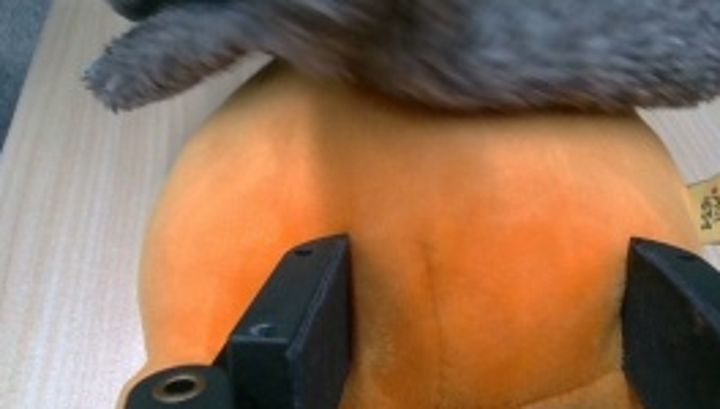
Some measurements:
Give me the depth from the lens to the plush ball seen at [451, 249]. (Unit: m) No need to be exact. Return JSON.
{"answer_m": 0.09}
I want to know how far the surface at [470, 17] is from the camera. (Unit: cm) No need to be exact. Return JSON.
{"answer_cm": 9}
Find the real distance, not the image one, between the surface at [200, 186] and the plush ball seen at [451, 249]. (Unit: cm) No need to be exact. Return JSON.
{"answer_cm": 4}
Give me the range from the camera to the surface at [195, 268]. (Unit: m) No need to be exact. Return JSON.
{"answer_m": 0.10}
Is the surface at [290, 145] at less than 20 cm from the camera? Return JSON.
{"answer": true}
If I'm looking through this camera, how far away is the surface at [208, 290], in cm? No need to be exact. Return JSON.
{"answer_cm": 10}
